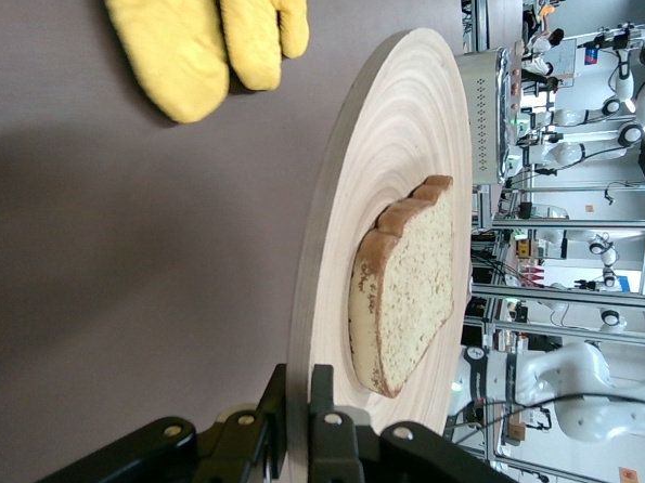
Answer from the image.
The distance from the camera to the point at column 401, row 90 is twenty-one centimetres.
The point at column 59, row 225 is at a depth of twenty-five centimetres.
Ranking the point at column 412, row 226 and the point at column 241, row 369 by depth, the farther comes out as the point at column 241, row 369.
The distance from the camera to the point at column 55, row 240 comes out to twenty-five centimetres.
